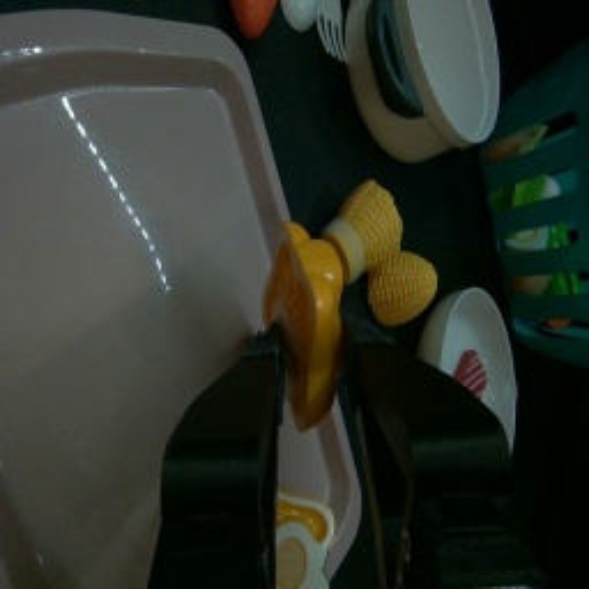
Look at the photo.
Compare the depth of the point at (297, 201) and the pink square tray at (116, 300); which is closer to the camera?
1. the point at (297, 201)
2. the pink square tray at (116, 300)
2.

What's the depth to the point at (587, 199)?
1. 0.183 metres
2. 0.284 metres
2.

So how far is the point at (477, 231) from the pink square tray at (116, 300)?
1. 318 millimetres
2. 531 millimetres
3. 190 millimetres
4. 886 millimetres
1.

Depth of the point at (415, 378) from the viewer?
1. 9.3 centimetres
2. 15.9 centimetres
1.

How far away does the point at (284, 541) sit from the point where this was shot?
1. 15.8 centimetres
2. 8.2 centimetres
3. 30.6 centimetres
1.

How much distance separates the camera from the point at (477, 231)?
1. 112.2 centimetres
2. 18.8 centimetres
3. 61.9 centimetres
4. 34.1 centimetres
4.

